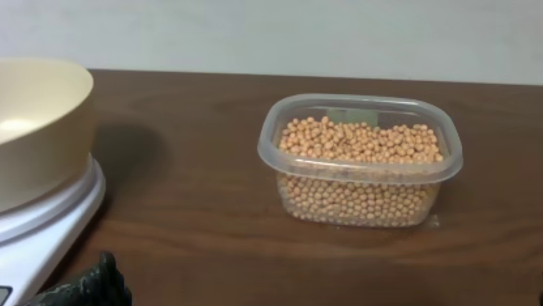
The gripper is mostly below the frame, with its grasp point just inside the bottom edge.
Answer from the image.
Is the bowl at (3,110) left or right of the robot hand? left
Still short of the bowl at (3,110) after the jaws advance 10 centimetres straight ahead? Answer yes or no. yes
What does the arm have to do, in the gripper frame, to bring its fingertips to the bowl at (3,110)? 28.8 centimetres left, then 5.9 centimetres down, then 27.6 centimetres forward
